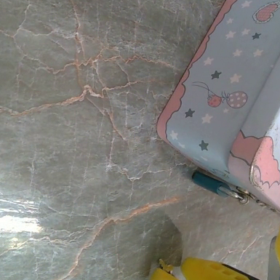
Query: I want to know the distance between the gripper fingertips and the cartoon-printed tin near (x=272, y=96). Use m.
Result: ~0.109 m
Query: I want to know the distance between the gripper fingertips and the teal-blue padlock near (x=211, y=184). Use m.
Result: ~0.154 m
